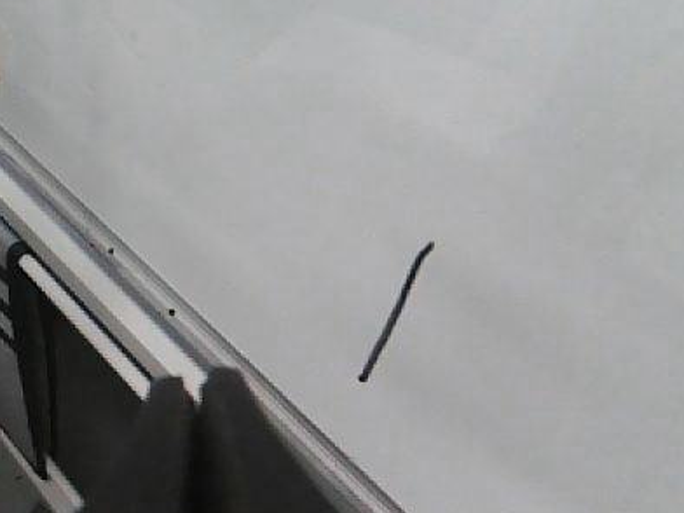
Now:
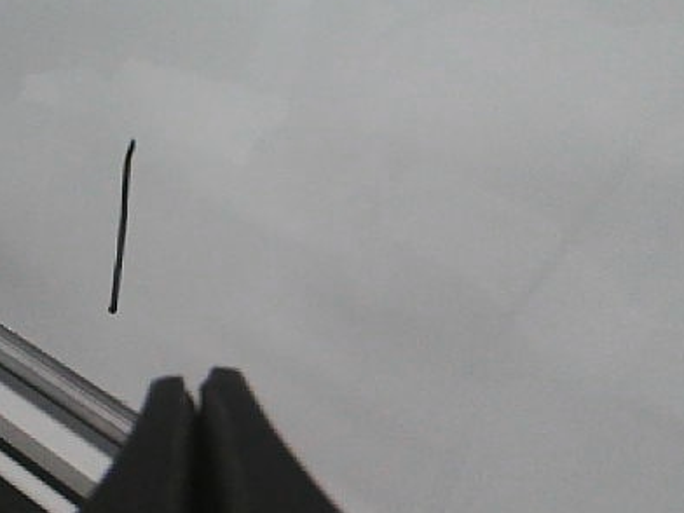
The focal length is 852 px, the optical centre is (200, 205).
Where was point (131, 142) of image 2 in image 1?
[428, 243]
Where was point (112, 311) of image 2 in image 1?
[362, 380]
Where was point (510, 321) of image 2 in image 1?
out of view
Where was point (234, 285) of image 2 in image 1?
[514, 405]
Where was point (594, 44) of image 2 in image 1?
out of view
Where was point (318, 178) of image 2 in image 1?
[653, 343]
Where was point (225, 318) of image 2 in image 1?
[494, 430]
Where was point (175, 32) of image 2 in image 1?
[511, 154]
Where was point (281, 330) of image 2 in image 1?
[560, 463]
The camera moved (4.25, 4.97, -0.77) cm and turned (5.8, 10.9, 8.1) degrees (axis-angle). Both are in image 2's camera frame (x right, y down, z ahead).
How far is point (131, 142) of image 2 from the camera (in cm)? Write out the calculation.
In image 1: (428, 243)
Lens distortion: small
Corrected for the turn = (428, 243) rotated by (-5.8, -10.9, -8.1) degrees = (271, 307)
Parallax in y = 307 − 142 = 165 px
Pixels from centre = 307 − 205 = 102 px
Depth = (focal length × move down − pixels from centre × move ahead) ÷ parallax = (852 × 4.97 − 102 × (-0.77)) ÷ 165 = (4234.44 − (-78.54)) ÷ 165 = 4312.98 ÷ 165 = 26.1 cm
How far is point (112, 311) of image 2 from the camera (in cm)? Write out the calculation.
In image 1: (362, 380)
Lens distortion: small
Corrected for the turn = (362, 380) rotated by (-5.8, -10.9, -8.1) degrees = (229, 454)
Parallax in y = 454 − 311 = 143 px
Pixels from centre = 454 − 205 = 249 px
Depth = (focal length × move down − pixels from centre × move ahead) ÷ parallax = (852 × 4.97 − 249 × (-0.77)) ÷ 143 = (4234.44 − (-191.73)) ÷ 143 = 4426.17 ÷ 143 = 31.0 cm
